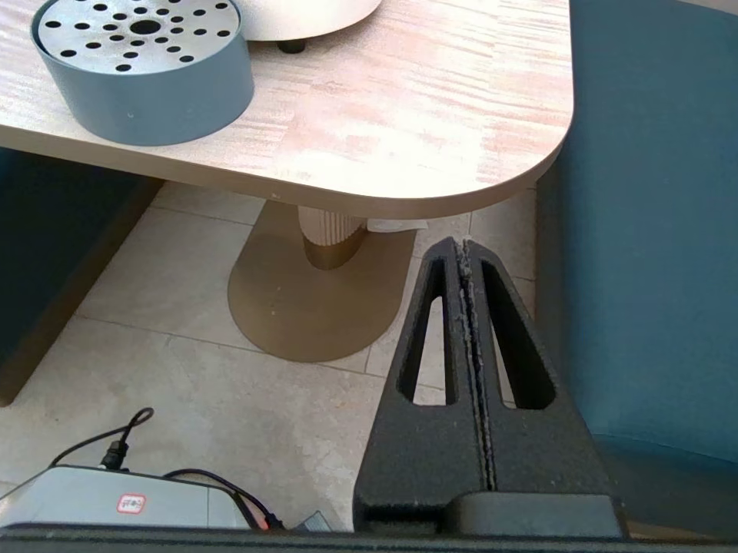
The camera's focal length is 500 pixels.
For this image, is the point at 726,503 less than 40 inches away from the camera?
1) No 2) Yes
2)
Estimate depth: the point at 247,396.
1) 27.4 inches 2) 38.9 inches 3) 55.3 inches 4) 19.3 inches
2)
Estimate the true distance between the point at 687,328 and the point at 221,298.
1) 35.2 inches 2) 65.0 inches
1)
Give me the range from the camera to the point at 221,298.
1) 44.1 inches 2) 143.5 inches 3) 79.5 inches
1)
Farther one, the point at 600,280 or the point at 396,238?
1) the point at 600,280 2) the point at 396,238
2)
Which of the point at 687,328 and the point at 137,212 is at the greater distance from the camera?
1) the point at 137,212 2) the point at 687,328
1)
